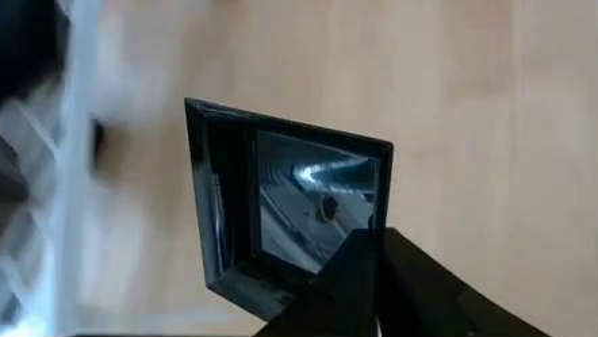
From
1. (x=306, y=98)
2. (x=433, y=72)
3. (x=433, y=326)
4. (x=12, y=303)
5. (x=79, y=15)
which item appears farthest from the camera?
(x=306, y=98)

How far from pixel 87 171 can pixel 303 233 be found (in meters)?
0.172

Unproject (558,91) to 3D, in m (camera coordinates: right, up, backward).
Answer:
(0.159, 0.047, -0.260)

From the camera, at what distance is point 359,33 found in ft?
1.133

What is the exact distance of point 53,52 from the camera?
0.865 ft

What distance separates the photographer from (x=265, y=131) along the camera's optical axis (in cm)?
12.0

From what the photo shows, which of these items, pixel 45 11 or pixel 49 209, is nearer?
pixel 49 209

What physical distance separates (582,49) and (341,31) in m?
0.172

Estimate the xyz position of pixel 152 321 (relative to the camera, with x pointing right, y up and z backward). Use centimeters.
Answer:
(-12.4, -13.0, -37.5)

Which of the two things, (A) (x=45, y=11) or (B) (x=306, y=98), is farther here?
(B) (x=306, y=98)

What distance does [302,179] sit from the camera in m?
0.118

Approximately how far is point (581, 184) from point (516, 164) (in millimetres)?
37

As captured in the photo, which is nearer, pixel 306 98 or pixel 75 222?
pixel 75 222

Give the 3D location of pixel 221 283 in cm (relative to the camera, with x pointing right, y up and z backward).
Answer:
(-2.4, -3.5, -13.5)

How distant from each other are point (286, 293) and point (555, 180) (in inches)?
7.86

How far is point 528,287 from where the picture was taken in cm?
24.2

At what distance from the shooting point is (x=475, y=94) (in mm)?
286

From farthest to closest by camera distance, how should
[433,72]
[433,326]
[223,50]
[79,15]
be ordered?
[223,50], [433,72], [79,15], [433,326]

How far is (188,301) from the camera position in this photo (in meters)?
0.362

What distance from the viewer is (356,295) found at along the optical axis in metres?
0.072

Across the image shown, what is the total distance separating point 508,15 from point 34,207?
12.31 inches

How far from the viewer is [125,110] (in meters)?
0.471

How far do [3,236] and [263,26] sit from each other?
262 mm
